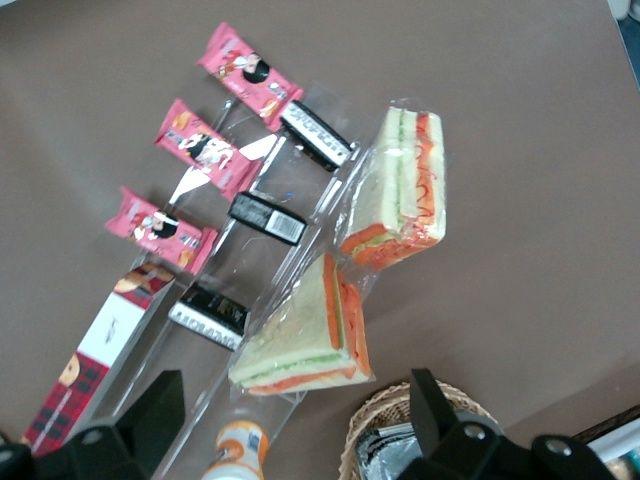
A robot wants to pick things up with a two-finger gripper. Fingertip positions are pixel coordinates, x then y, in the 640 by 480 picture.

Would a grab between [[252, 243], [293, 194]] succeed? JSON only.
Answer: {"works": true}

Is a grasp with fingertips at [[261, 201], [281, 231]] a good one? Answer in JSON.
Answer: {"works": false, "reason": "too_narrow"}

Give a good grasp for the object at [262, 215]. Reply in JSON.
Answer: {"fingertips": [[260, 240], [280, 194]]}

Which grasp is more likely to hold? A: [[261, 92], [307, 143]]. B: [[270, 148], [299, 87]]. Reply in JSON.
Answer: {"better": "B", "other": "finger_hits_object"}

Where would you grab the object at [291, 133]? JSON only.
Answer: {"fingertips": [[298, 162], [331, 119]]}

